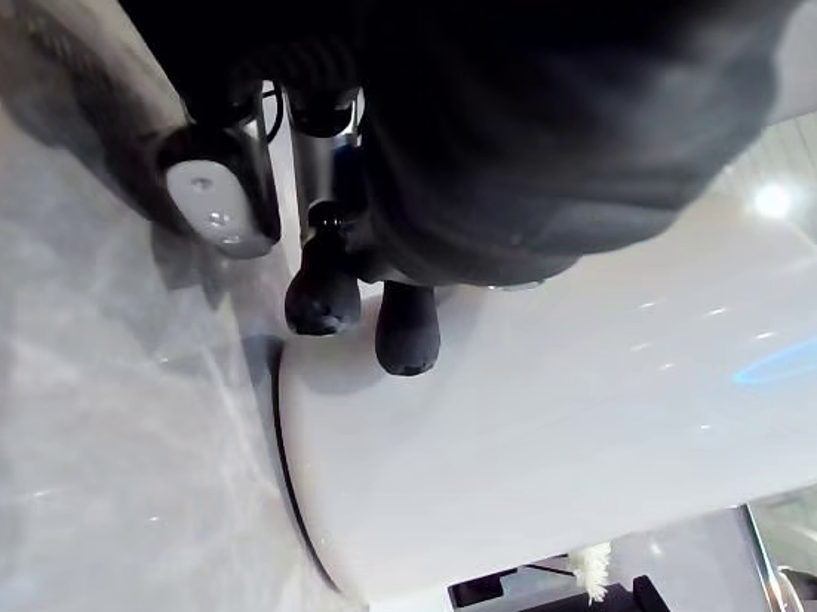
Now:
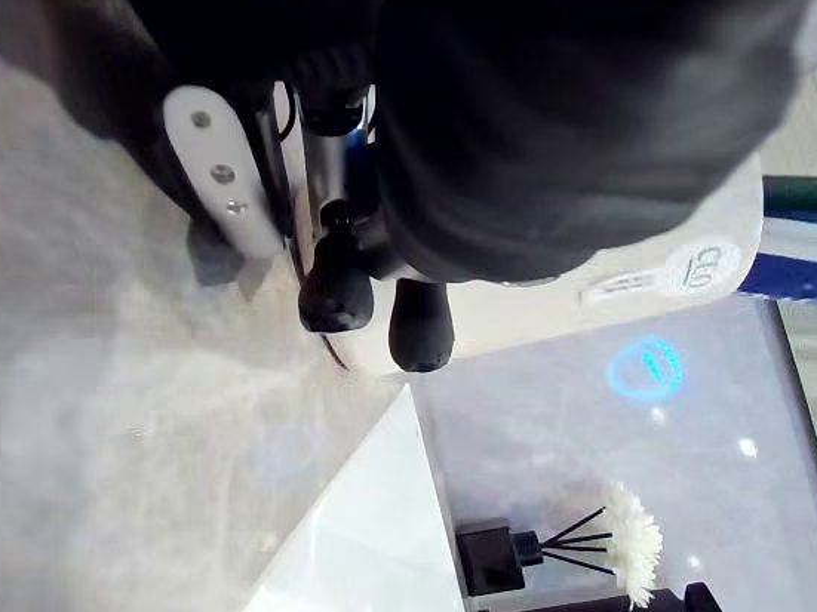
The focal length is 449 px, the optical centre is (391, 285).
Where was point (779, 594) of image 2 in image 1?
[709, 579]
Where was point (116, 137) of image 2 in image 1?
on the gripper
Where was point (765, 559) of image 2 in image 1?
[696, 550]
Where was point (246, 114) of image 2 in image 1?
on the gripper
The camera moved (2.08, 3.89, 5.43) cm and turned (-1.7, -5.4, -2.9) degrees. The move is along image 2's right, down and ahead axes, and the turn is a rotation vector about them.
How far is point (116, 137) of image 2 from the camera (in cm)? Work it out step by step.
Match in image 1: it moves with the camera, so can't triangulate
Depth ≈ 8.3 cm
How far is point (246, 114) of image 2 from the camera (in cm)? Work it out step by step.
Match in image 1: it moves with the camera, so can't triangulate
Depth ≈ 8.8 cm
